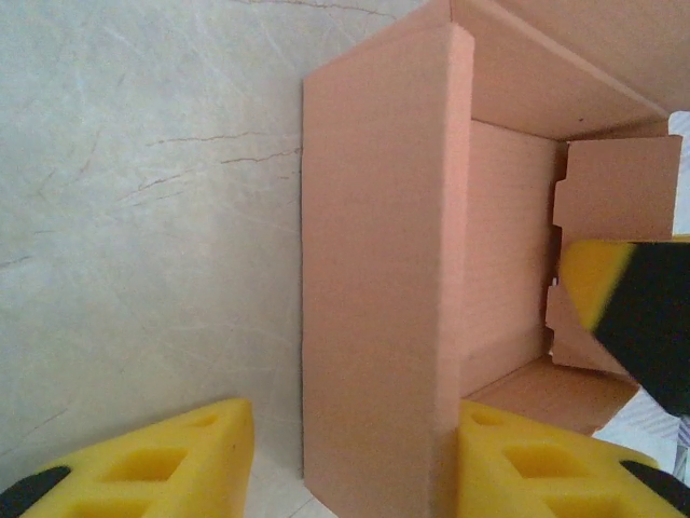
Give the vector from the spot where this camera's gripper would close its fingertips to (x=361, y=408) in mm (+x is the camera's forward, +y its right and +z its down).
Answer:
(-11, 4, -6)

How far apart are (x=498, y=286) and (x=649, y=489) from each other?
103 mm

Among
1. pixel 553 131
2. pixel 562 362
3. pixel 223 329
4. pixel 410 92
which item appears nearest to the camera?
pixel 410 92

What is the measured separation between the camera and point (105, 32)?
6.9cm

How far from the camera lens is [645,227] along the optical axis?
0.16 meters

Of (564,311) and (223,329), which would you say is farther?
(564,311)

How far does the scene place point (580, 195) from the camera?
0.17 m

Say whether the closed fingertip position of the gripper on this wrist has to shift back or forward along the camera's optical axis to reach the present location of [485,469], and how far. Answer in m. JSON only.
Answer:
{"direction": "back", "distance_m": 0.030}

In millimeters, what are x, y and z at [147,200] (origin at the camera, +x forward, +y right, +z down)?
(76, -35, -11)

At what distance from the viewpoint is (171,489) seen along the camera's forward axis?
5.8 cm

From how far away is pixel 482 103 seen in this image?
0.12 metres

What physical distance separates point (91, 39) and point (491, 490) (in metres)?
0.09

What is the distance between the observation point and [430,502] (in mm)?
73

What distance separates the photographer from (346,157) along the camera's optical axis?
0.08m

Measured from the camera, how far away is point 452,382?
2.71 inches

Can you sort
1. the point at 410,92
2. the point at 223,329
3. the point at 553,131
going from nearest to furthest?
the point at 410,92, the point at 223,329, the point at 553,131

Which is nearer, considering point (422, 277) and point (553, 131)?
point (422, 277)

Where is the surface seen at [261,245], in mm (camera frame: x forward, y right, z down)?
(93, -17, -3)

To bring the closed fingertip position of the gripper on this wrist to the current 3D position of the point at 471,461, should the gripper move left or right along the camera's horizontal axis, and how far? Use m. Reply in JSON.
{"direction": "right", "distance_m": 0.021}

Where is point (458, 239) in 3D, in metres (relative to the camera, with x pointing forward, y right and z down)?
(0.065, 0.018, -0.003)

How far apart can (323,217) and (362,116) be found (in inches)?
0.85

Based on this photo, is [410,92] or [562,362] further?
[562,362]

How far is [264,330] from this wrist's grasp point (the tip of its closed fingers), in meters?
0.03

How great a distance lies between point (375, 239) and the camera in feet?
0.24

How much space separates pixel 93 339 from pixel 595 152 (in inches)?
7.05

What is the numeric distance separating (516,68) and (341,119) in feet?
0.15

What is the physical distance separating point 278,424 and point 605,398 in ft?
0.41
